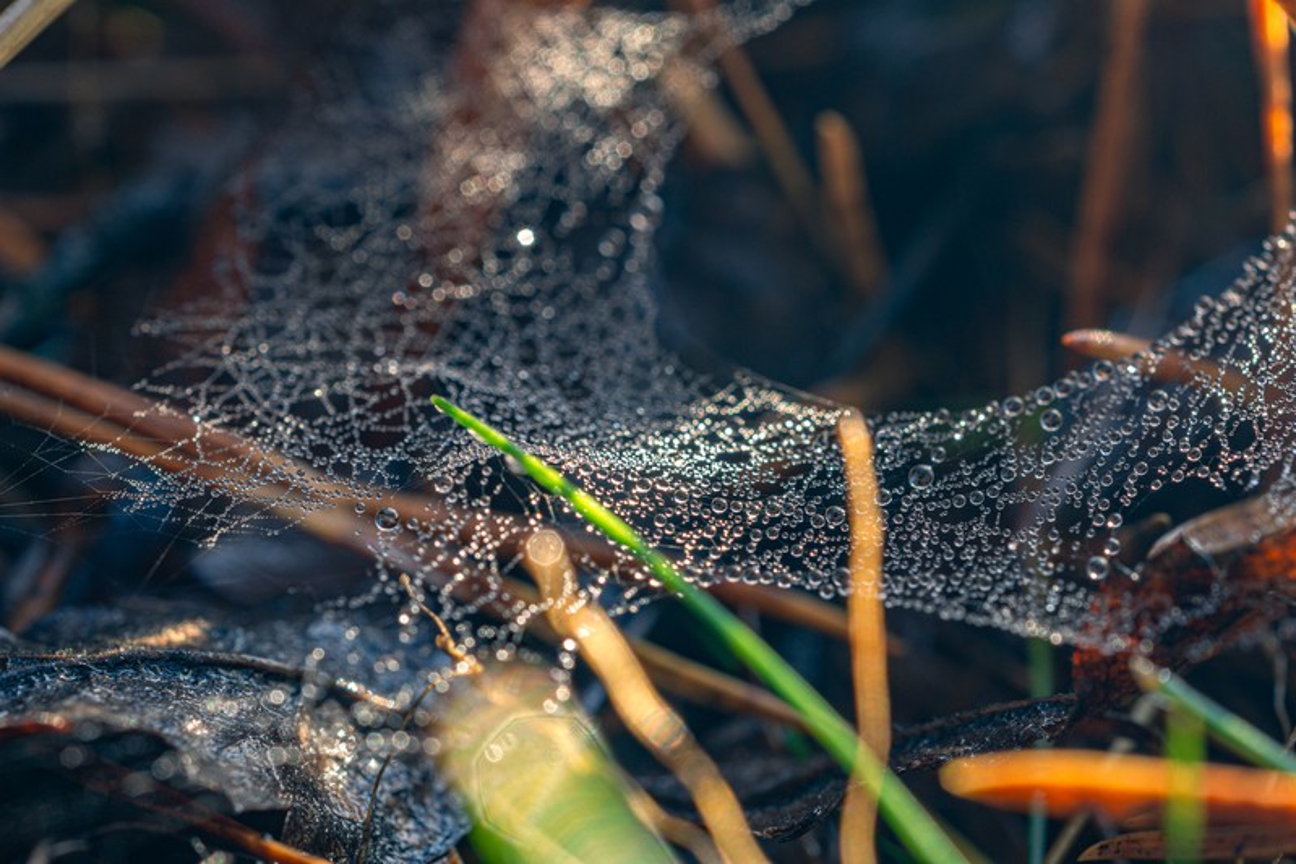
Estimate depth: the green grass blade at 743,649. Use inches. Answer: 2 inches.
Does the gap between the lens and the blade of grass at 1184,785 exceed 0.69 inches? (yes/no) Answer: yes
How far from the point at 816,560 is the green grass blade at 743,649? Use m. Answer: Somewhere around 0.01 metres.
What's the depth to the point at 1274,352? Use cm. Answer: Roughly 5 centimetres.
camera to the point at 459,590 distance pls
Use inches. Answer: It's 2 inches away.
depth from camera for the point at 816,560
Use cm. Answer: Approximately 5 centimetres.
